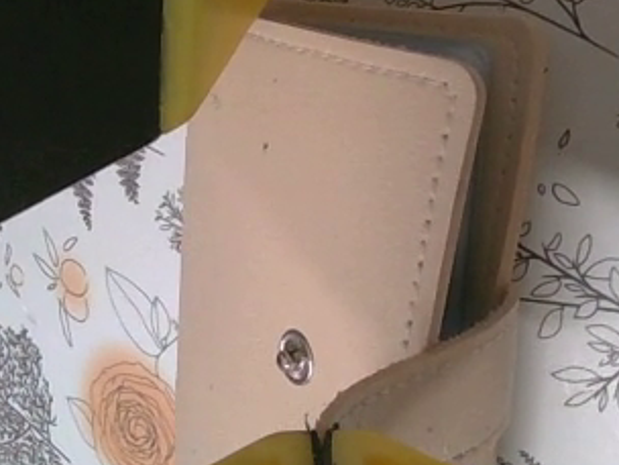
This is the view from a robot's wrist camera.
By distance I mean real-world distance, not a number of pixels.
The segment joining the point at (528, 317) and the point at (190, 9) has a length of 9 centimeters.
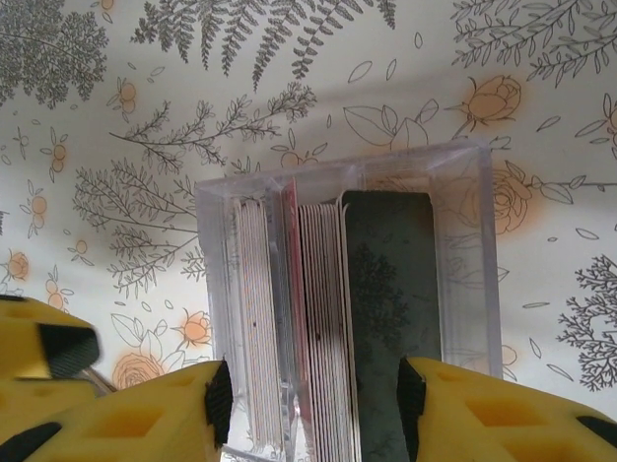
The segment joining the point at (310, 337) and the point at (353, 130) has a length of 10 centimeters.
